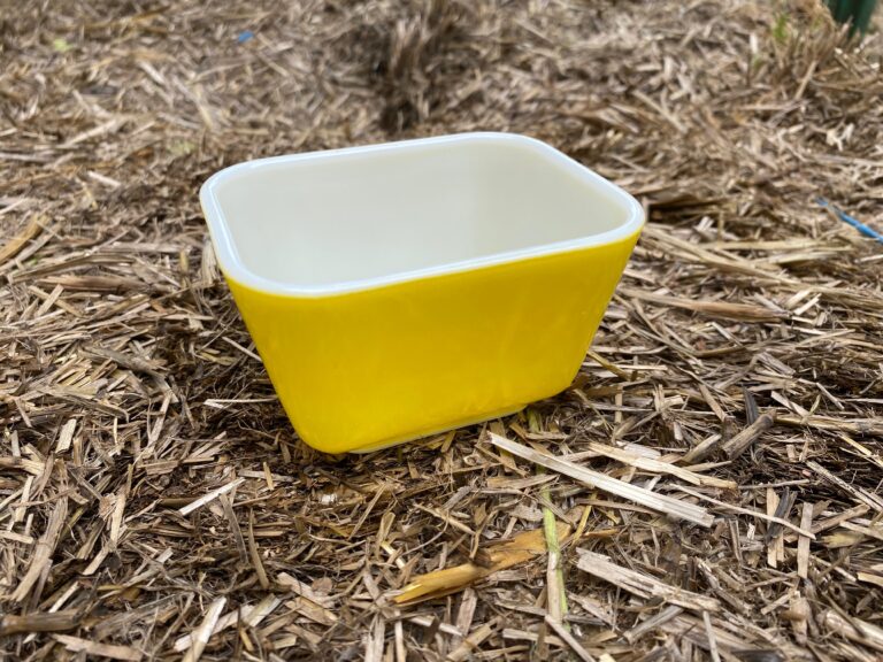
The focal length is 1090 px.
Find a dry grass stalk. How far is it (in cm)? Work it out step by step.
Position in the image: (607, 484)
Edge pixels: (490, 438), (711, 521)
Apparent span = √((711 − 490)² + (521 − 438)²) = 236 px
Physical span ≈ 6.2 cm
Depth = focal length × physical span ÷ apparent span = 1090 × 6.2 ÷ 236 = 28.6 cm
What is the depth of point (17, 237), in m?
0.379
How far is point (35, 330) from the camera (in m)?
0.333
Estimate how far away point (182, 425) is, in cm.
30.5
